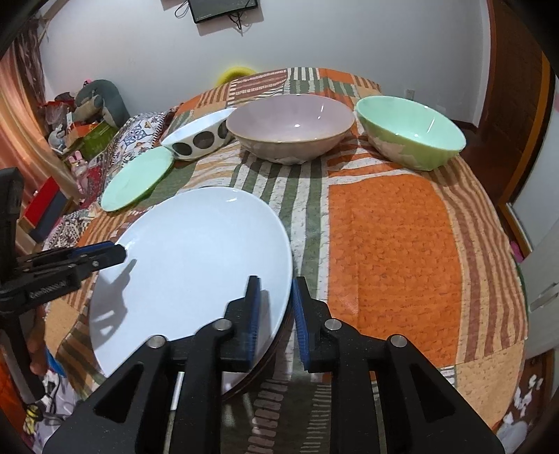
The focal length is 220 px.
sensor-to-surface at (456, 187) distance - 18.0 centimetres.
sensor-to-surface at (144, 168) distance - 38.1 centimetres.
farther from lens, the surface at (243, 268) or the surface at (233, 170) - The surface at (233, 170).
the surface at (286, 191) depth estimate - 20.9 centimetres.
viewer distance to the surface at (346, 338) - 6.7 centimetres.
